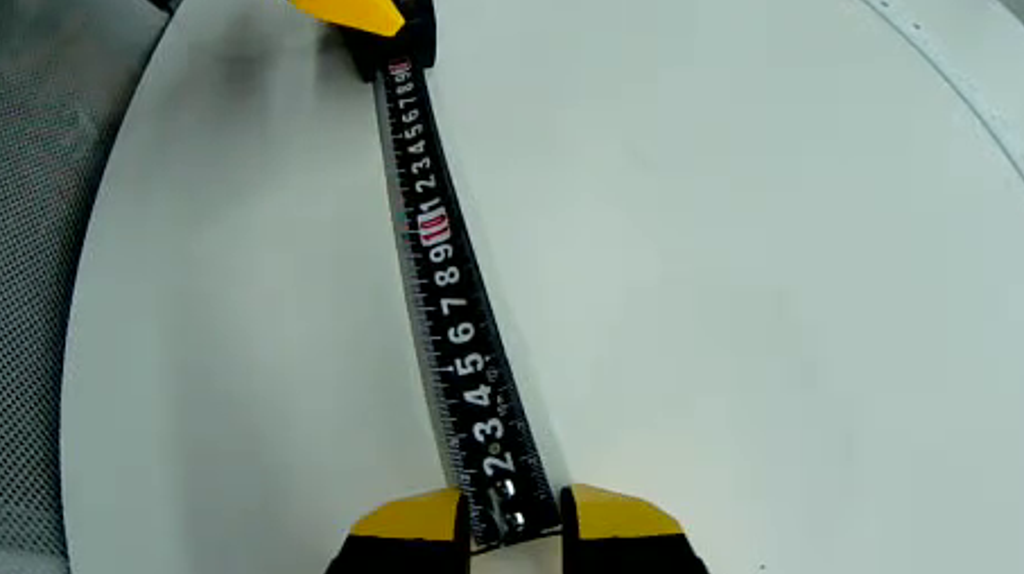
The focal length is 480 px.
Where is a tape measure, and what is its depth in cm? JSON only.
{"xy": [484, 439], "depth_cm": 11.8}
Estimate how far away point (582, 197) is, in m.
0.175
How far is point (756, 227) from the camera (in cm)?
16.8
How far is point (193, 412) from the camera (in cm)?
13.5
